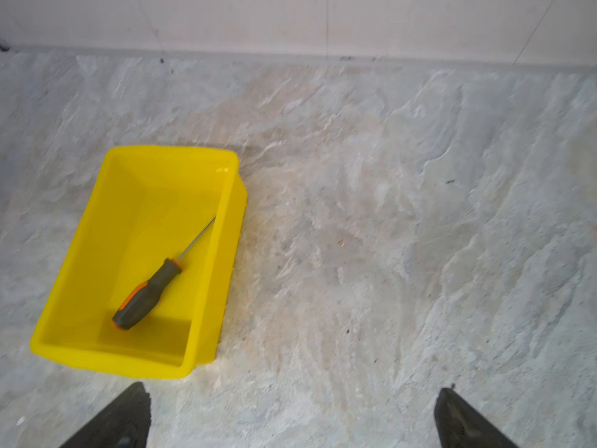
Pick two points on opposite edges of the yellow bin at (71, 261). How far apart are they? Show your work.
Real span ≈ 25.2 cm
Edges: (117, 374), (164, 146)
Apparent span = √((164 − 117)² + (374 − 146)²) = 233 px
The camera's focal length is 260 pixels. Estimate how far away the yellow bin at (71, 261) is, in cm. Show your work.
Distance from the camera = focal length × real span ÷ apparent span = 260 × 25.2 ÷ 233 = 28.1 cm
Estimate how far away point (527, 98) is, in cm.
40.0
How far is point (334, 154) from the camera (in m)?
0.399
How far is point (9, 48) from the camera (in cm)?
57.6
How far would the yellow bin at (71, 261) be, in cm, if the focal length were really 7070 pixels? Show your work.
Distance from the camera = focal length × real span ÷ apparent span = 7070 × 25.2 ÷ 233 = 764.7 cm
